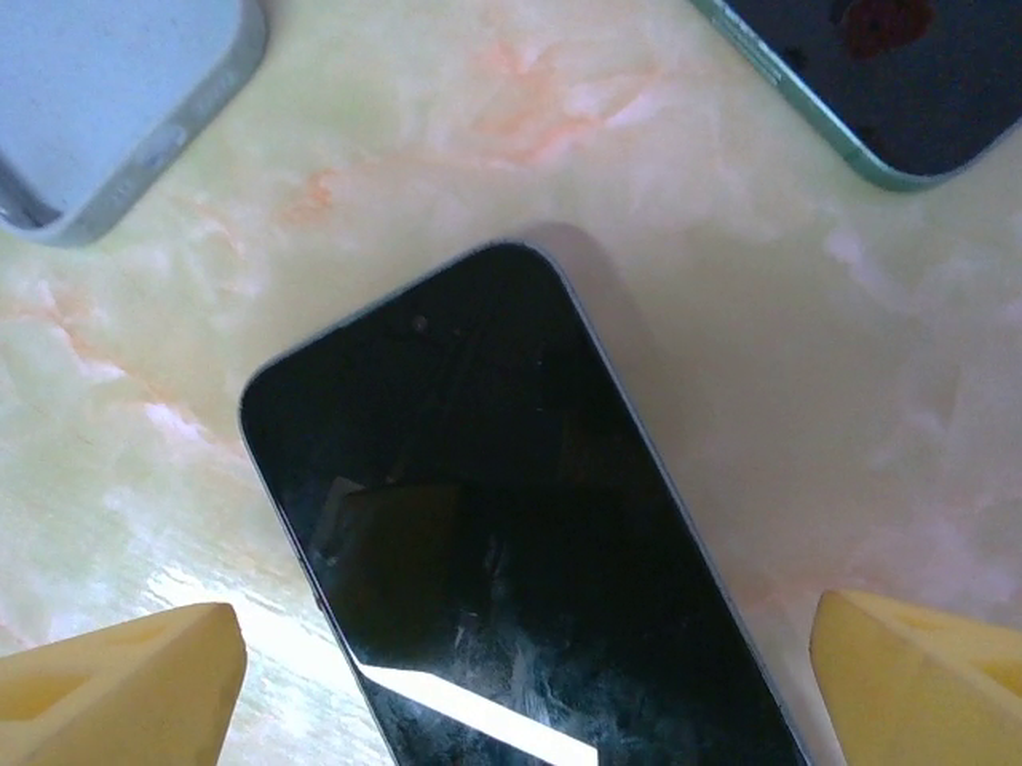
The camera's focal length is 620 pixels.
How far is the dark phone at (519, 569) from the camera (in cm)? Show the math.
Actual span ≈ 7.1 cm
Endpoints: (345, 658), (675, 490)
Span in the image = √((675 - 345)² + (658 - 490)²) = 370 px
Distance from the camera = focal length · actual span / span in the image = 620 · 7.1 / 370 = 11.9 cm
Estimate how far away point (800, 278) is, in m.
0.118
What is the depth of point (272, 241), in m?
0.134
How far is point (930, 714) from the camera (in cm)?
6.8
